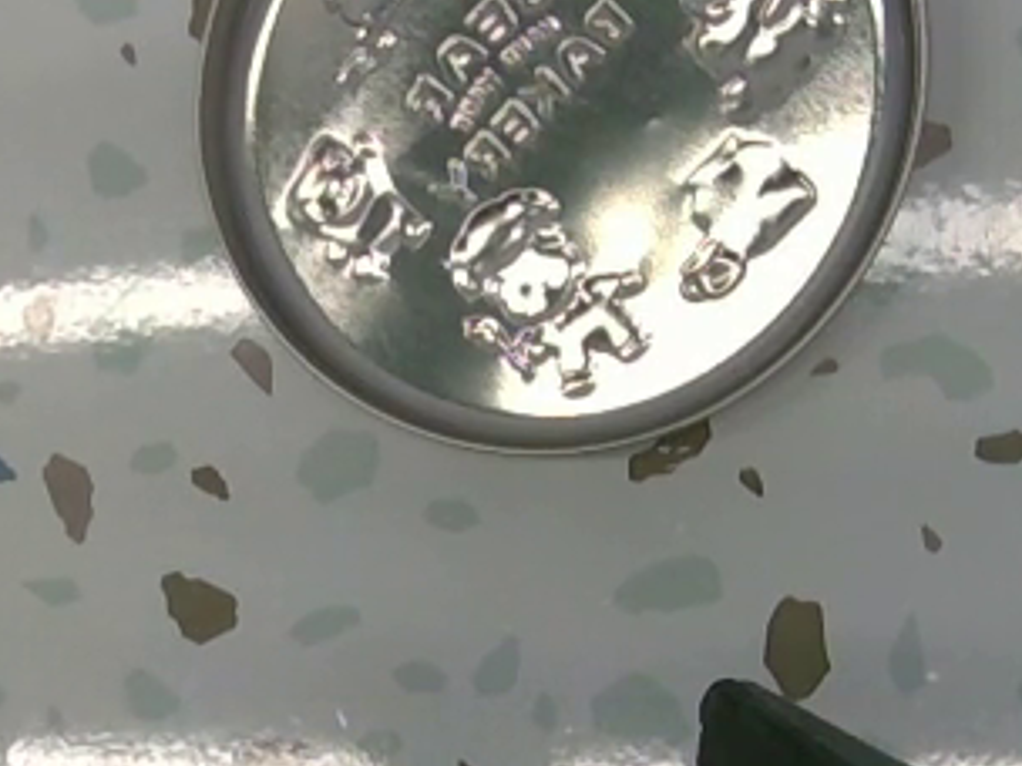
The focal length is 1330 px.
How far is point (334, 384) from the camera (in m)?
0.270
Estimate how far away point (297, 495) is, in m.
0.289
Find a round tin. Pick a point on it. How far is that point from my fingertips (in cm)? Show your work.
Where the fingertips would meet: at (320, 714), depth ≈ 14.9 cm
Round tin: at (563, 82), depth ≈ 25.8 cm
Ahead = object depth − fingertip depth = 25.8 − 14.9 = 10.9 cm
Right of the fingertips ≈ 4.6 cm
Down from the fingertips ≈ -11.1 cm
Distance = √(ahead² + right² + down²) = √(10.9² + 4.6² + (-11.1)²) = 16.2 cm
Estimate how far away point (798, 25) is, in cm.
24.3
